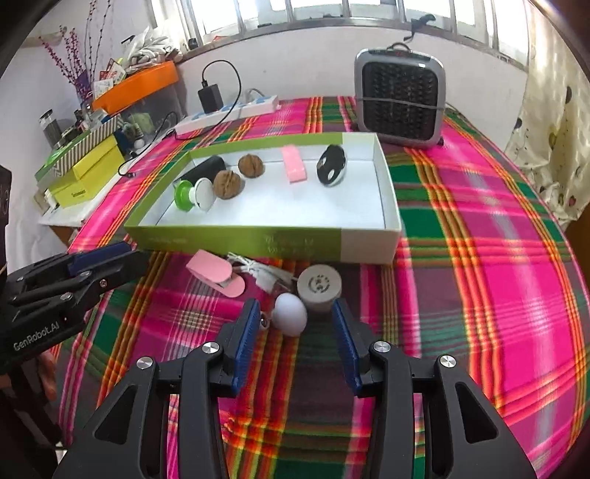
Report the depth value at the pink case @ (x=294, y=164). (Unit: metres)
0.214 m.
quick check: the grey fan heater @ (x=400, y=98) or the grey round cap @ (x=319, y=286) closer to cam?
The grey round cap.
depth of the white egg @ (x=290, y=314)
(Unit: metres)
0.119 m.
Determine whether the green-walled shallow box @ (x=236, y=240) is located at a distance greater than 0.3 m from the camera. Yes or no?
No.
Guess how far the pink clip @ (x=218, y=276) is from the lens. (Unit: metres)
0.141 m.
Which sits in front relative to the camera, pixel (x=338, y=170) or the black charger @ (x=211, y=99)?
Pixel (x=338, y=170).
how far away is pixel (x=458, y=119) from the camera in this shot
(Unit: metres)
0.339 m.
